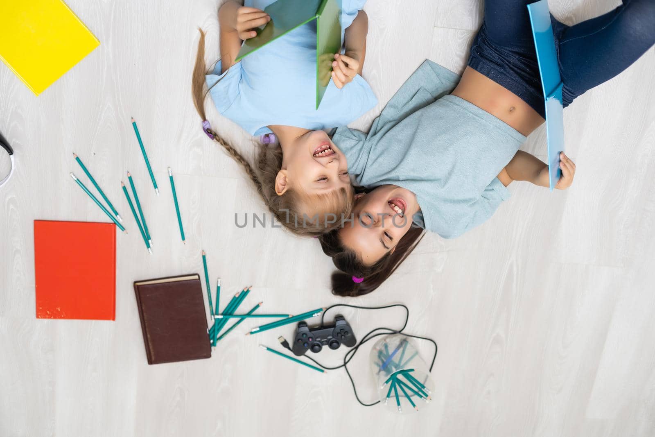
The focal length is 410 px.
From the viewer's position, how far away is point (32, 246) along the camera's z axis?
1101mm

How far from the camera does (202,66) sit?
1.06 metres

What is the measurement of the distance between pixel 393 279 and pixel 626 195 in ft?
2.34

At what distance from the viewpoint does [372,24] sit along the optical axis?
42.8 inches

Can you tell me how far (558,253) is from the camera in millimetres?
1188

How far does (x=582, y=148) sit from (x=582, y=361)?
25.0 inches

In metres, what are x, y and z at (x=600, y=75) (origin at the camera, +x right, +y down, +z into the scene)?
(0.63, -0.33, 0.94)

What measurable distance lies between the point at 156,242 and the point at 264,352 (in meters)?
0.44

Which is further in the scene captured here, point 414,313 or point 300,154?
point 414,313

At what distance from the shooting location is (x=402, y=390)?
45.4 inches

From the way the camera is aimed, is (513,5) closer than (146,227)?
Yes

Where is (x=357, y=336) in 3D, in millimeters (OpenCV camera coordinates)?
(87, 344, 1183)

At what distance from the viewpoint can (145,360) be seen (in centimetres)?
116

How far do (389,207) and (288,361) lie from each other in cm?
54

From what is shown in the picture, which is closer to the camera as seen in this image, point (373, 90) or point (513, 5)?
point (513, 5)

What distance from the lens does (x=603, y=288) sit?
1.20 m

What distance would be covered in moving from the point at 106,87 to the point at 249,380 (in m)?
0.90

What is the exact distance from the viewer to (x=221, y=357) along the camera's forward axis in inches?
45.9

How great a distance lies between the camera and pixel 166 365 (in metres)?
1.16

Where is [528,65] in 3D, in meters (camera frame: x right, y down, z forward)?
(0.50, -0.38, 1.00)

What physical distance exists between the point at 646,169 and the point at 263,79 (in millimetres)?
1097
